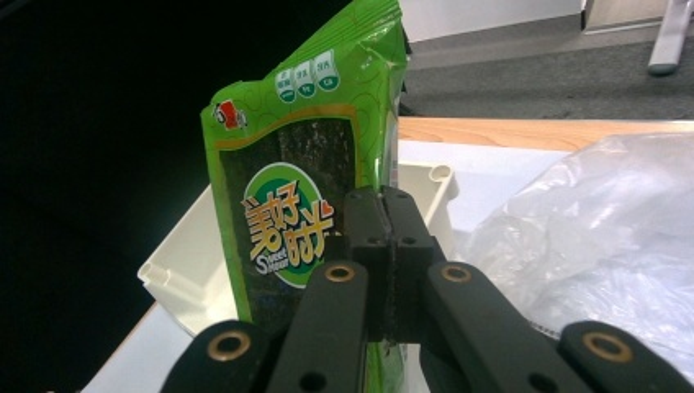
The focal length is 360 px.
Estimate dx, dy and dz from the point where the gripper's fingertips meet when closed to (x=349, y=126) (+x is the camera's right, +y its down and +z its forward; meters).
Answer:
(-0.008, -0.029, 0.004)

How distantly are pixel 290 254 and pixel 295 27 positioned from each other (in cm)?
128.2

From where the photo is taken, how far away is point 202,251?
0.427 meters

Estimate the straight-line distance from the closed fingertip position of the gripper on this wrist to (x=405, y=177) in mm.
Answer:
207

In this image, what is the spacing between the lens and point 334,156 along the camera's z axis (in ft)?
0.407

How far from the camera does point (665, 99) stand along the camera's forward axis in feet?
3.487

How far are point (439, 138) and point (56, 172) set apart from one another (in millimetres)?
976

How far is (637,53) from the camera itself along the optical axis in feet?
3.990

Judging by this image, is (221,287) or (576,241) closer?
(576,241)

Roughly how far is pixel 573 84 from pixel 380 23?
4.743ft

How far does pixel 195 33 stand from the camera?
1046 mm

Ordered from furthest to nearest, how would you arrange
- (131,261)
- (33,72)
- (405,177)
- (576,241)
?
(131,261) > (33,72) > (405,177) > (576,241)

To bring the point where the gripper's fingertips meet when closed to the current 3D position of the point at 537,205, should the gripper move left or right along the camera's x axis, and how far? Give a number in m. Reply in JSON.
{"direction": "right", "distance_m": 0.122}

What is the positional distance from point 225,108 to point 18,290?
111.0 cm

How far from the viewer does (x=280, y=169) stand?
138 mm

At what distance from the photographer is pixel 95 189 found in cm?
98.0

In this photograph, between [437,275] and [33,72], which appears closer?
[437,275]

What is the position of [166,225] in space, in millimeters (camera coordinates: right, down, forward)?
(-579, 94, 1140)

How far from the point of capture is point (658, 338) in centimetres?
21.7

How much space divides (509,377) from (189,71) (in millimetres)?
1205

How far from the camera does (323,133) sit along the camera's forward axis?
123 millimetres

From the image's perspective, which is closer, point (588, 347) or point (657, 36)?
point (588, 347)

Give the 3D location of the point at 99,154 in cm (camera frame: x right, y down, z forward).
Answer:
(-67.4, -11.2, 96.3)

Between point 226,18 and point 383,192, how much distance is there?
1190 millimetres

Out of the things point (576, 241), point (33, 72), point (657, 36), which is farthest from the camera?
point (657, 36)

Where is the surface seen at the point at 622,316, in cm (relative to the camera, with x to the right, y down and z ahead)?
(18.1, 7.9, 23.2)

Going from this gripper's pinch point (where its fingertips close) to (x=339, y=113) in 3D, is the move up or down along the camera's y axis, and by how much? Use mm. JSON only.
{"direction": "up", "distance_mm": 34}
